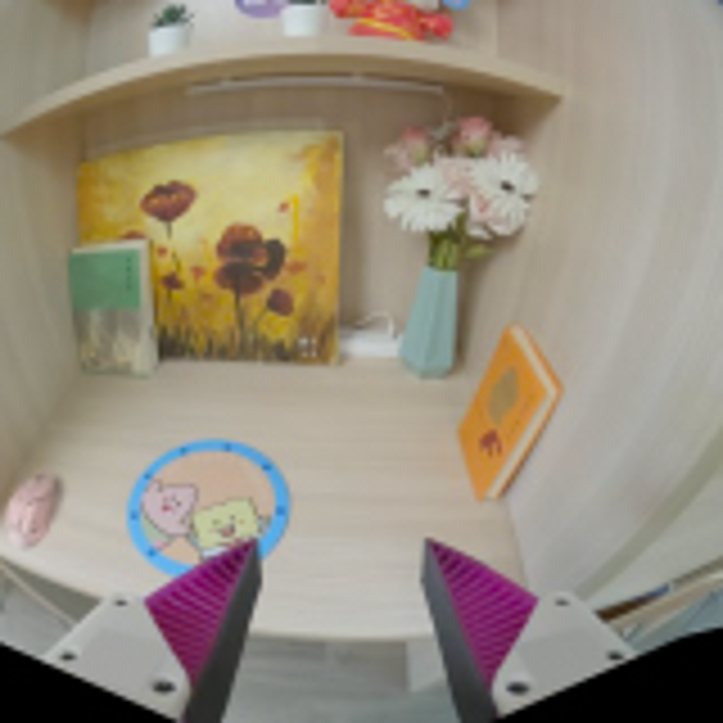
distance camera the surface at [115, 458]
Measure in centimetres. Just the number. 49.2
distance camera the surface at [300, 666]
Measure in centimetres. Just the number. 84.2
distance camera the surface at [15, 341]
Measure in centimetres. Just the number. 44.2
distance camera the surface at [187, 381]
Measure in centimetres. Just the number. 64.7
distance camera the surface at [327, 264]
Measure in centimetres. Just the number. 62.1
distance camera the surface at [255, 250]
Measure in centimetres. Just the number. 61.1
